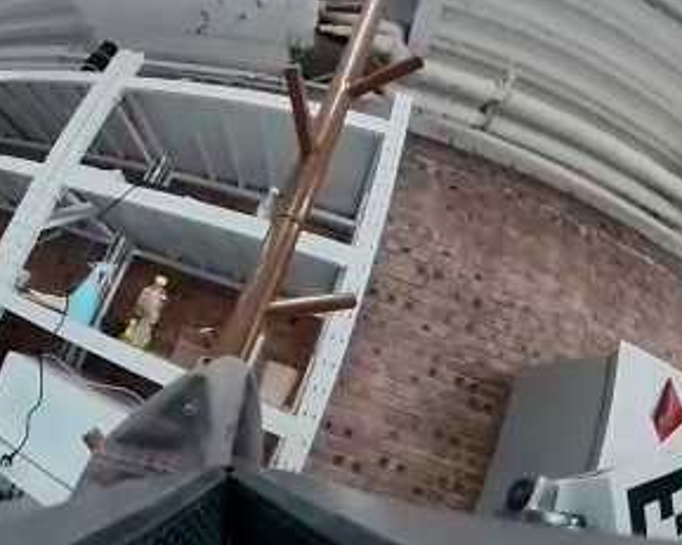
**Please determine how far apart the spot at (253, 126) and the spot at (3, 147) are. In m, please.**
1.81 m

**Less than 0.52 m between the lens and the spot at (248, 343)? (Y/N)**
Y

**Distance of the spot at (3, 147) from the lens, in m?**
1.50 m

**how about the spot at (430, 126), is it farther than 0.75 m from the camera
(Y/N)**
Y

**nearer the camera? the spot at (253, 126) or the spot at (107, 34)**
The spot at (253, 126)

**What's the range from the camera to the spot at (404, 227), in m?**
1.67 m

